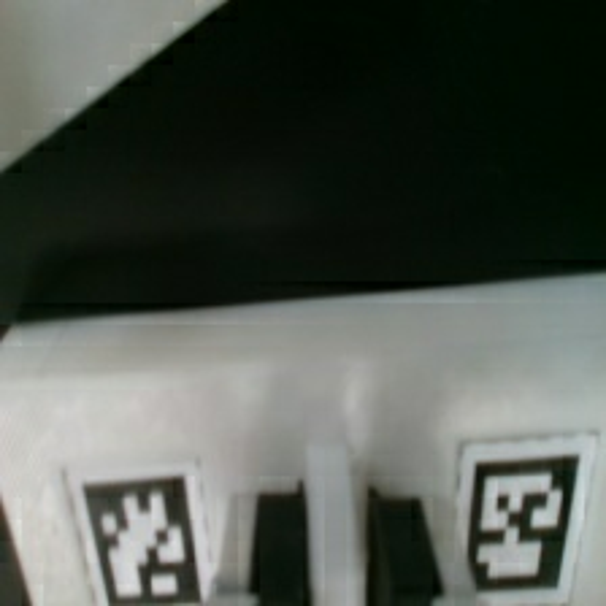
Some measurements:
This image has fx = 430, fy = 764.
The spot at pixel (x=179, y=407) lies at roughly 6.7 cm from the camera.
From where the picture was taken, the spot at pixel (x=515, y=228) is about 8.2 cm away.
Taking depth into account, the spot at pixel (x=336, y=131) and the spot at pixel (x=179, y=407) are 3.8 cm apart.
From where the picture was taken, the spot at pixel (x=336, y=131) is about 7.7 cm away.
